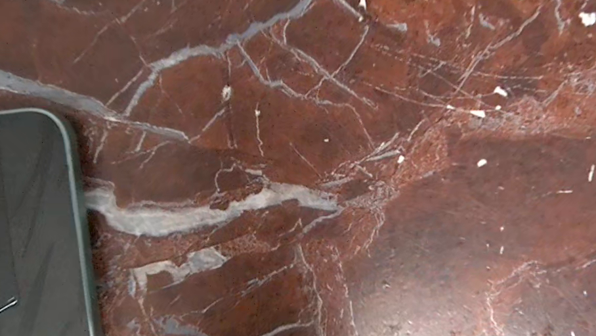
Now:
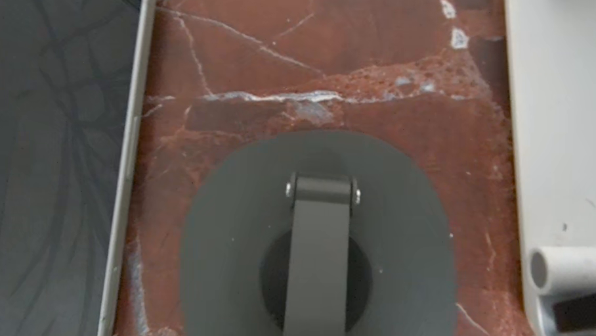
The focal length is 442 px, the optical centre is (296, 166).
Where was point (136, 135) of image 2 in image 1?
out of view
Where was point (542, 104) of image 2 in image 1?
out of view
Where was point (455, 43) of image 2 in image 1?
out of view
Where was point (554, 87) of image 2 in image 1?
out of view
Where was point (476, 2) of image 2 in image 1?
out of view
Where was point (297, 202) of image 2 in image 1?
out of view
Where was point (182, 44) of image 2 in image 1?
out of view
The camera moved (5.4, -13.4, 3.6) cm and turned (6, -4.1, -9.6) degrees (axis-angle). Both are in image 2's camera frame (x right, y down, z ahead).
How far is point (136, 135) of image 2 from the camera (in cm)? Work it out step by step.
Same point in image 1: out of view, so can't triangulate
Depth ≈ 13.1 cm
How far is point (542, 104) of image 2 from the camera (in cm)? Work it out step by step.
Same point in image 1: out of view, so can't triangulate
Depth ≈ 12.7 cm
